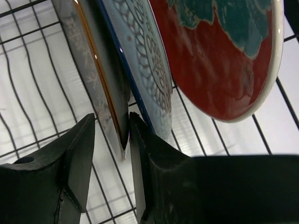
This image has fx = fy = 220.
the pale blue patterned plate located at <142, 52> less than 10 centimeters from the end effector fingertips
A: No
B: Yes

B

